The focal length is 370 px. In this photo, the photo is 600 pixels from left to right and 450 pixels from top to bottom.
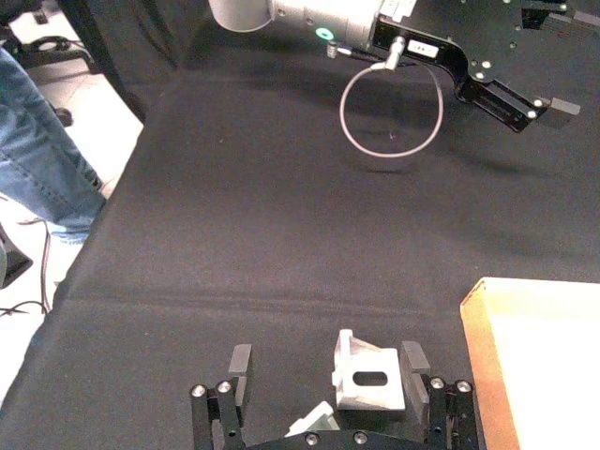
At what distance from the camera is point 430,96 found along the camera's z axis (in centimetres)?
39.2

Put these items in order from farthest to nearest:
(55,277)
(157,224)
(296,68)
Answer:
(55,277) → (296,68) → (157,224)

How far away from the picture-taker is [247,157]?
0.34m

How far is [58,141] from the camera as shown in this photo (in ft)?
3.04

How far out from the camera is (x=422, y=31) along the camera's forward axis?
253 mm

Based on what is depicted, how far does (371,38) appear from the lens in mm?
270

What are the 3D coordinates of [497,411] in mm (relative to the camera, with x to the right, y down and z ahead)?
(107, 101, 198)

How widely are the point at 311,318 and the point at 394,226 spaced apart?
0.338ft

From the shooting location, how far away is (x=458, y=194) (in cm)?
31.7

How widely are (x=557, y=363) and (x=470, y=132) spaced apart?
0.22 meters

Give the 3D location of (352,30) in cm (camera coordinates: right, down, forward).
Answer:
(3.9, -14.1, 26.5)

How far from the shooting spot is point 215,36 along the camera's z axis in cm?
45.6

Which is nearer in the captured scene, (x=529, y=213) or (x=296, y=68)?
(x=529, y=213)

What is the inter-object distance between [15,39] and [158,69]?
1.27 meters

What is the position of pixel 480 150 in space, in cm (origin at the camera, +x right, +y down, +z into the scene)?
(17.3, -7.2, 35.0)

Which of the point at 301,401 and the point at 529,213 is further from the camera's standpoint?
the point at 529,213

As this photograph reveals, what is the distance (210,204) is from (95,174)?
1059 mm

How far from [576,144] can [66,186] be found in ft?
3.26

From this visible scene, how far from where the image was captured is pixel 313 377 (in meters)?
0.23

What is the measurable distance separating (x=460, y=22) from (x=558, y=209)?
6.97 inches

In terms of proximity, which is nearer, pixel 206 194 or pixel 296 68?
pixel 206 194

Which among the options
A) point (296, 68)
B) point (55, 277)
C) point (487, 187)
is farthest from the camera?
point (55, 277)

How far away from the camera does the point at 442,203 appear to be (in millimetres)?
311
